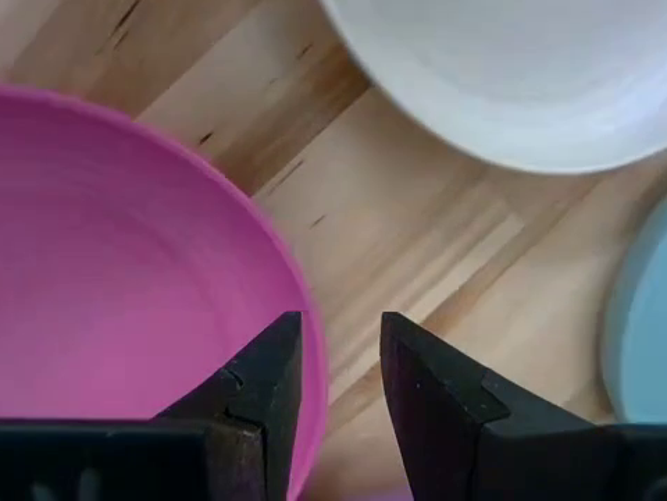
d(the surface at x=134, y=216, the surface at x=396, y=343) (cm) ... 10
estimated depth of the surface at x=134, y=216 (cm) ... 15
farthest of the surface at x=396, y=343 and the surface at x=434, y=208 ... surface at x=434, y=208
